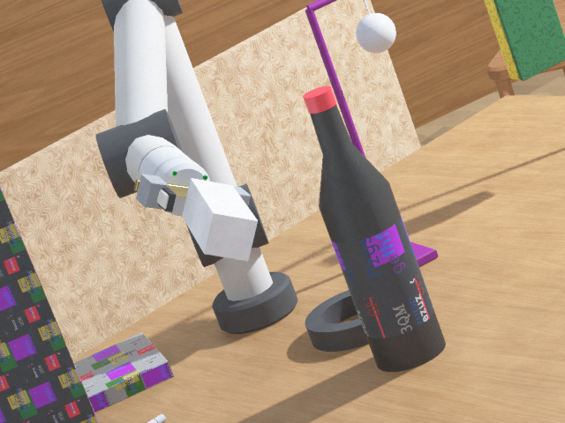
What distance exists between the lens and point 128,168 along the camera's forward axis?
7.011ft

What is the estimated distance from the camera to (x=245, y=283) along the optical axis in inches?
91.25

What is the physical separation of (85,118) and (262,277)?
2.626 m

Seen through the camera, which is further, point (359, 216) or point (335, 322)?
point (335, 322)

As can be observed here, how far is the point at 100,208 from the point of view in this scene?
2734mm

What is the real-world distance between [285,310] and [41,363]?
311 millimetres

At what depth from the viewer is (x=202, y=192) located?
6.458 ft

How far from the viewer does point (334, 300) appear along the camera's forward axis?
7.391ft

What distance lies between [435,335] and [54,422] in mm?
432

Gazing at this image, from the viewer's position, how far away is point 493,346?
204.6 cm

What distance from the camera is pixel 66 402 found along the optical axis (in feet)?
7.147

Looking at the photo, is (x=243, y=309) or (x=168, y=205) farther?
(x=243, y=309)

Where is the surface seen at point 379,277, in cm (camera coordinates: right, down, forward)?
(9.8, 6.7, 203.4)

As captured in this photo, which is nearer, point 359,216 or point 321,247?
point 359,216

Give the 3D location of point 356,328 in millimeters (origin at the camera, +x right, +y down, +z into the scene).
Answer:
(79, 126, 2160)

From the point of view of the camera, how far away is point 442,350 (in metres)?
2.081

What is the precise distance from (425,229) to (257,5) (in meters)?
2.631
